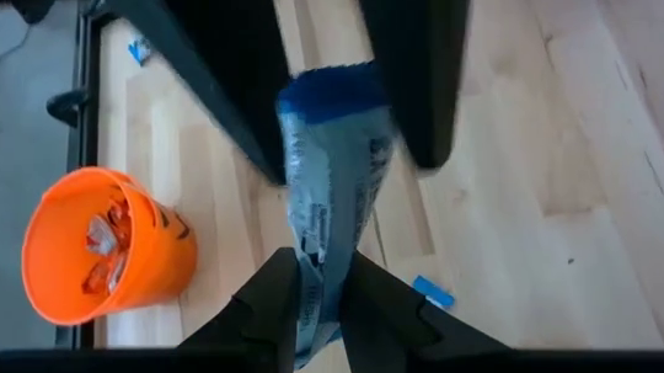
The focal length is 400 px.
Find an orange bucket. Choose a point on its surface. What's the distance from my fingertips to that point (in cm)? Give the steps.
Where the fingertips would meet: at (318, 265), depth ≈ 11.0 cm
Orange bucket: at (58, 259), depth ≈ 41.4 cm
Forward = object depth − fingertip depth = 41.4 − 11.0 = 30.4 cm
Right of the fingertips ≈ -24.3 cm
Down from the fingertips ≈ 4.7 cm
Distance = √(forward² + right² + down²) = √(30.4² + (-24.3)² + 4.7²) = 39.2 cm
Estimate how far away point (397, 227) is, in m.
0.367
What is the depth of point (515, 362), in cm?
3.7
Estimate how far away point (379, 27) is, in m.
0.063
